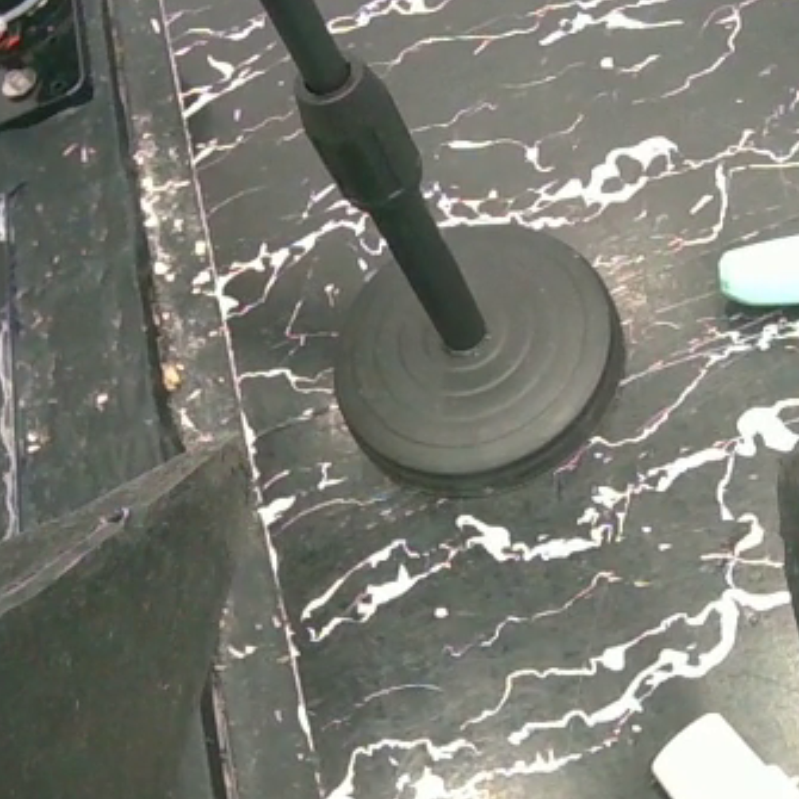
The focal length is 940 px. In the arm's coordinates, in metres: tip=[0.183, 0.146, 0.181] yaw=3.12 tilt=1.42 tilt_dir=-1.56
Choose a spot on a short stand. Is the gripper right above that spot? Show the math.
Short stand: pixel (480, 354)
Where the gripper would land: (622, 682)
Error right in the picture ≈ -0.043 m
Error up in the picture ≈ 0.113 m
Picture right, in the arm's axes = (cos(yaw), sin(yaw)) = (cos(3.12), sin(3.12)) = (-1.000, 0.022)
Picture up, in the arm's axes = (-sin(yaw), cos(yaw)) = (-0.022, -1.000)
Move = error right × picture right + error up × picture up = -0.043 × (-1.000, 0.022) + 0.113 × (-0.022, -1.000) = (0.041, -0.114) m
Target = tip + move = (0.183, 0.146) + (0.041, -0.114) = (0.224, 0.032) m
Length of the move = √(0.041² + (-0.114)²) = 0.121 m
Lined up (within 0.02 m)? 0.121 ≥ 0.02, so no
